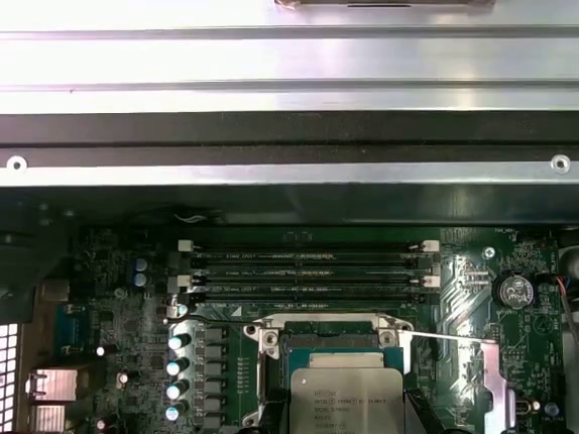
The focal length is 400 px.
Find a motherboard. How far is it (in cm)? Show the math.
Location: (200, 318)
Edge pixels: (53, 351), (562, 356)
Size in the image = √((562 − 53)² + (356 − 351)²) = 509 px
Real size ≈ 30.5 cm
Distance from the camera = focal length × real size ÷ size in the image = 400 × 30.5 ÷ 509 = 24.0 cm
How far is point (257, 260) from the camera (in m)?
0.25
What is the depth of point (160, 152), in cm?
10.0
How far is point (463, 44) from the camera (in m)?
0.28
